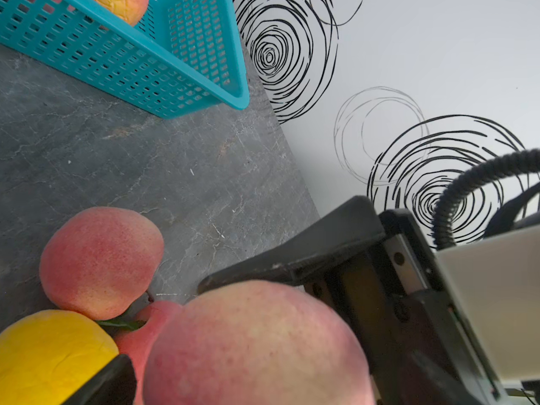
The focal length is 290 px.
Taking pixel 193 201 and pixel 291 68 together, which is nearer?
pixel 193 201

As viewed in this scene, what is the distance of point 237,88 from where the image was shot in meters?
0.337

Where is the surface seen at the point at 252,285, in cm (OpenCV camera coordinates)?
(-0.6, 2.6, 9.6)

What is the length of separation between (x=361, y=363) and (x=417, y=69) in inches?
24.96

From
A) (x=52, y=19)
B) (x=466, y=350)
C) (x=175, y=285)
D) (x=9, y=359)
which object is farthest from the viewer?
(x=175, y=285)

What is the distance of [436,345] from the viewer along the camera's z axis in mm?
108

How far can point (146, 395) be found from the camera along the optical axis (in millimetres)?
82

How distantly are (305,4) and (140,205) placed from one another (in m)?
0.576

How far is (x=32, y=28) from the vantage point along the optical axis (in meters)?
0.219

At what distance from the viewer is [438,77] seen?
565mm

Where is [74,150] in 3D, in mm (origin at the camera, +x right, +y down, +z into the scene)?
(-180, -45, 260)

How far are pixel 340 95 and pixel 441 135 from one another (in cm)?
22.5

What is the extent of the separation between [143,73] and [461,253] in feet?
0.937

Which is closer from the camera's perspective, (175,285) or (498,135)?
(175,285)

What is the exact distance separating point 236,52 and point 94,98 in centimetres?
17.0

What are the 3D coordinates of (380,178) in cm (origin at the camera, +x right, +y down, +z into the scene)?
(25.4, -5.2, 65.9)

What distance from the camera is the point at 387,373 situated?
128 millimetres

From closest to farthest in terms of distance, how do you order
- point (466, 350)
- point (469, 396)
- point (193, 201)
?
point (469, 396) → point (466, 350) → point (193, 201)

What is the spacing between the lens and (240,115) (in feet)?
1.747

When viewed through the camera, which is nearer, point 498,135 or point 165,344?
point 165,344

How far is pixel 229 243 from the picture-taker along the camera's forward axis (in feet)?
1.292

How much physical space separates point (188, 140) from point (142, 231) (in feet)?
0.672

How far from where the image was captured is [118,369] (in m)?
0.086
